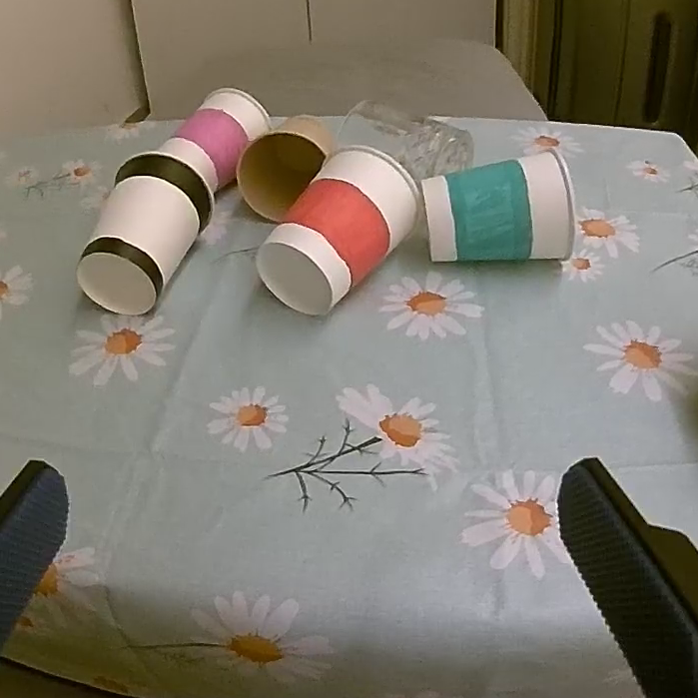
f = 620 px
direction to move the teal-banded cup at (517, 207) to reach the light blue daisy cloth at (318, 535), left or right: left
Vertical direction in the photo, the teal-banded cup to the light blue daisy cloth at (318, 535): down.
